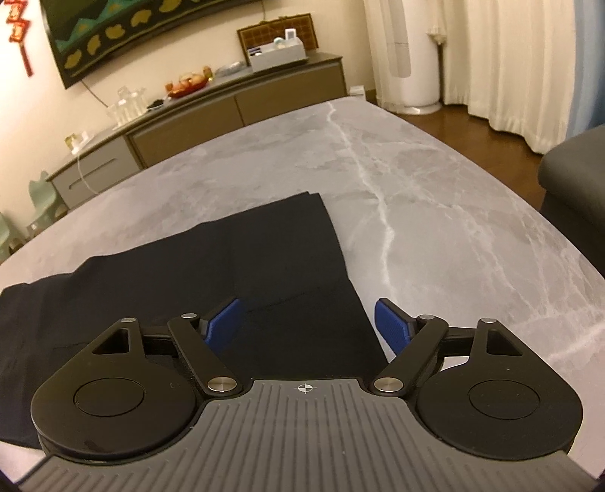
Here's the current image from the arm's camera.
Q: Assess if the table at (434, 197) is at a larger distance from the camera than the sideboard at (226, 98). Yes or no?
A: No.
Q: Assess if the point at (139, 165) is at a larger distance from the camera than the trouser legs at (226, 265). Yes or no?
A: Yes.
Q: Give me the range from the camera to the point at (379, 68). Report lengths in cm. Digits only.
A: 141.1
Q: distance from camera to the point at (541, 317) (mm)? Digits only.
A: 151
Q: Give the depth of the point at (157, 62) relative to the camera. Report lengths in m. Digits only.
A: 1.210
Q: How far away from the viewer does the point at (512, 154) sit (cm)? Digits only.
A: 109.3
